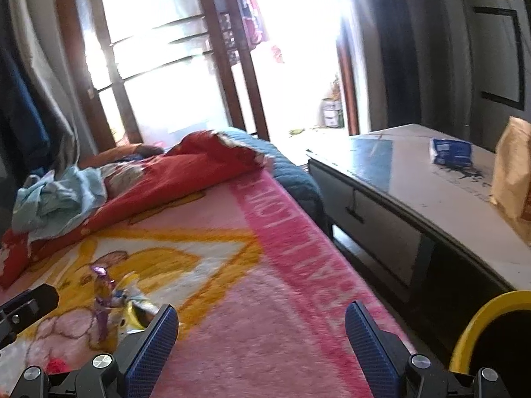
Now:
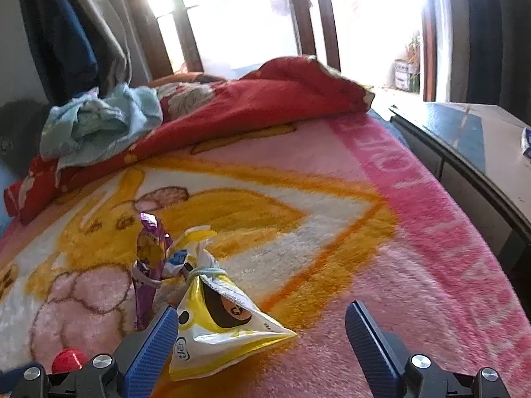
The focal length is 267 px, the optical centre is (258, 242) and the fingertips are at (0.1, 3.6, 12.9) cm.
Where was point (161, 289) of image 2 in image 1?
[111, 313]
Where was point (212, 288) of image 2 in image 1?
[140, 307]
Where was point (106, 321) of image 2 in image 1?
[80, 342]
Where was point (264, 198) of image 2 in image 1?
[175, 251]
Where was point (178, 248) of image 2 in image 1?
[119, 288]
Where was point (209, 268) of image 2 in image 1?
[137, 296]
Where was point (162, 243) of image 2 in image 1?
[109, 285]
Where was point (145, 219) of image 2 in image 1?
[97, 270]
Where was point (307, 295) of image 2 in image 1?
[197, 306]
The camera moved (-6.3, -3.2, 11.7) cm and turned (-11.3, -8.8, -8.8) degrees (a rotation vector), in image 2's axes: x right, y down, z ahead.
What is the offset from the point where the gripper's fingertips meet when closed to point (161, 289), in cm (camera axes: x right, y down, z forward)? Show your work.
In image 1: (111, 313)
Lens distortion: too large to triangulate
Depth by eye ≈ 18.9 cm
Right of the camera ≈ -7.3 cm
Down from the camera ≈ 3.5 cm
Offset = (right, down, depth) - fingertips = (-7.3, 3.5, 18.9) - (0.1, 3.6, 12.9) = (-7.4, -0.1, 6.0) cm
If I closed now, would that point be between the fingertips? no
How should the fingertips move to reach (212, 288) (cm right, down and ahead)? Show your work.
In image 1: (140, 307)
Lens distortion: large, but it has little effect on this depth
Corrected for the turn = (140, 307) rotated by (11.3, 8.8, 8.8) degrees = (184, 237)
Shift in y = 237 - 288 = -51 px
Pixels from centre = 237 - 242 = -5 px
Depth = (focal length · move down - pixels from centre · move ahead) / shift = (267 · (-3.2) - (-5) · 11.7) / (-51) = (-854.4 - (-58.5)) / (-51) = -795.9 / (-51) = 15.6 cm
Right of the camera = (x - centre x) · depth / focal length = (212 - 258) · 15.6 / 267 = -2.7 cm
Down from the camera = (y - centre y) · depth / focal length = (288 - 242) · 15.6 / 267 = 2.7 cm
Offset = (right, down, depth) - fingertips = (-2.7, 2.7, 15.6) - (0.1, 3.6, 12.9) = (-2.8, -0.9, 2.7) cm
If I closed now, would that point be between the fingertips? no
